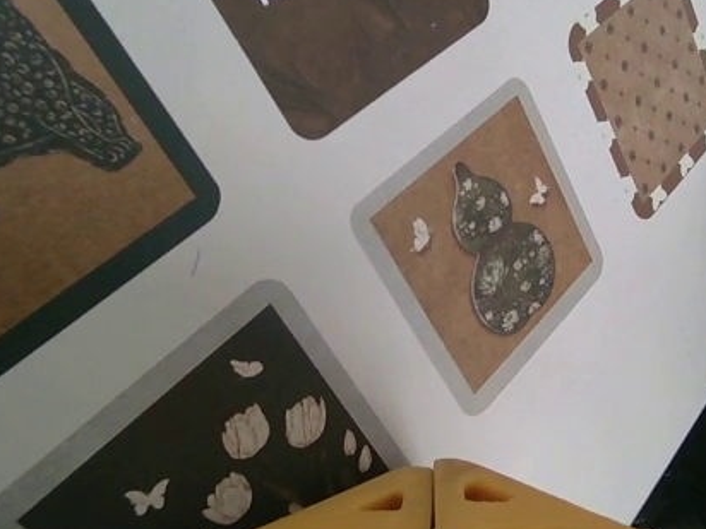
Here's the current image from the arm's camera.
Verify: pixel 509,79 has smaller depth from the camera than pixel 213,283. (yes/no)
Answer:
No.
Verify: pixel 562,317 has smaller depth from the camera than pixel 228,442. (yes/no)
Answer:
No.
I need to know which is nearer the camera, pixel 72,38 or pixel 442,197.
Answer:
Pixel 72,38 is closer to the camera.
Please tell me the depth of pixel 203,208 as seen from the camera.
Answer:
3.1 inches or so.
